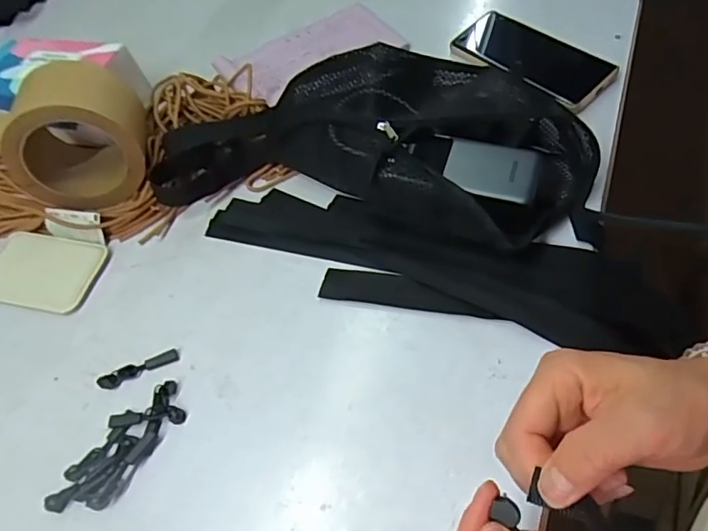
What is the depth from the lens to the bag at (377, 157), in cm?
47.5
